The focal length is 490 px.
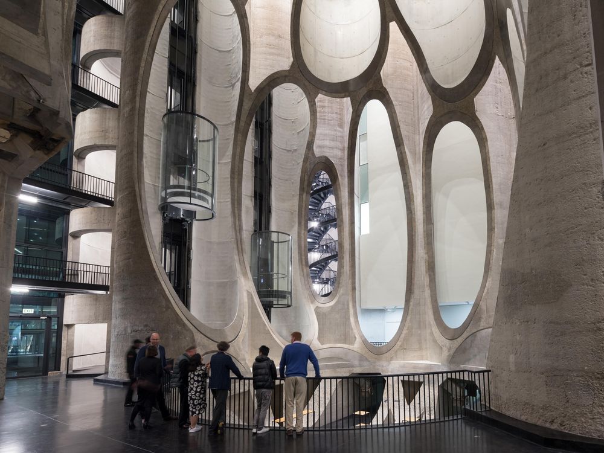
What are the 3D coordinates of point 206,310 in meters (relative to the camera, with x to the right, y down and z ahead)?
(-3.98, 3.52, 20.48)

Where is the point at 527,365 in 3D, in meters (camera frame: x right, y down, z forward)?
(3.51, 2.16, 7.62)

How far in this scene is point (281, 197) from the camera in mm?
26656

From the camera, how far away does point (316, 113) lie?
76.0ft

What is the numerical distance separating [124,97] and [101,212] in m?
5.77

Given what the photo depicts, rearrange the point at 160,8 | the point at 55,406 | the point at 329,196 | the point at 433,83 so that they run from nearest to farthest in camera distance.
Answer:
the point at 55,406, the point at 160,8, the point at 433,83, the point at 329,196

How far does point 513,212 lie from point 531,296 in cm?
146

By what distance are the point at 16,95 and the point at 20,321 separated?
16470 millimetres

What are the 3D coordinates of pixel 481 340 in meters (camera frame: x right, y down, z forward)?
(6.49, 4.11, 17.69)

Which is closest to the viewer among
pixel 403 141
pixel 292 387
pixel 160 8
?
pixel 292 387

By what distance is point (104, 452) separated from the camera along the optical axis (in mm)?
6949

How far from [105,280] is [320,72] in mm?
14058

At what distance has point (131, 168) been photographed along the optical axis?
51.4 feet

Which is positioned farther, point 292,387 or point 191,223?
point 191,223

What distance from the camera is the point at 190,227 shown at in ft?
70.7

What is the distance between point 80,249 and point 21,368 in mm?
5657

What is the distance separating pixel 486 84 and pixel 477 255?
23.2 feet

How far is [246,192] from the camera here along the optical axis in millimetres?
24906

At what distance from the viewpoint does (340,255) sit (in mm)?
23859

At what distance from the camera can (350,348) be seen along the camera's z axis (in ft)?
75.8

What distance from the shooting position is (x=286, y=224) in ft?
85.7

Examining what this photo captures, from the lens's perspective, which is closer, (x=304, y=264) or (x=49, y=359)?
(x=49, y=359)

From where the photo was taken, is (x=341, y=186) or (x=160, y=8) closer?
(x=160, y=8)
